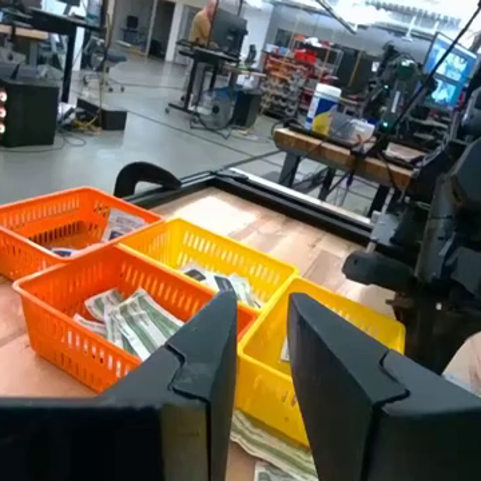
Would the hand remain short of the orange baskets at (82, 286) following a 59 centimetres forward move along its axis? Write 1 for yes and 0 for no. 0
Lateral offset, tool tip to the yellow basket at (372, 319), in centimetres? That's 12.7 centimetres to the right.
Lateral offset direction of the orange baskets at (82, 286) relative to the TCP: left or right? Left, no doubt.
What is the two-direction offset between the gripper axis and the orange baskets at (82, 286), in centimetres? Move the gripper 13.4 centimetres to the left and 10.6 centimetres down.
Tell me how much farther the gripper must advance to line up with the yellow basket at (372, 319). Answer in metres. Looks like 0.261 metres.
